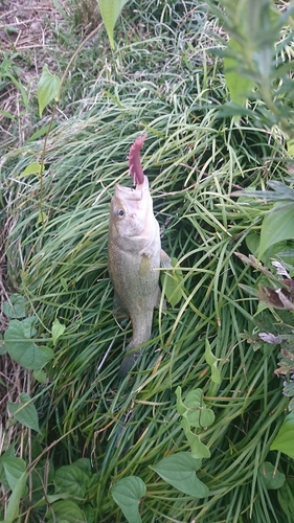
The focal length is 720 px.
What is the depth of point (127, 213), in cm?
116.8
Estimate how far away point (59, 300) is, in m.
1.282
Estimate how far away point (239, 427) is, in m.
1.134
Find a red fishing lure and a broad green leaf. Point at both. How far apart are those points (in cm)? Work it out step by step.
Red fishing lure: pixel (136, 160), depth ≈ 115.9 cm
Broad green leaf: pixel (235, 75), depth ≈ 66.9 cm
Gap in the image plane ≈ 9.9 cm
Depth gap = 115.9 − 66.9 = 49.0 cm
Distance = √(gap in the image plane² + depth gap²) = √(9.9² + 49.0²) = 50.0 cm
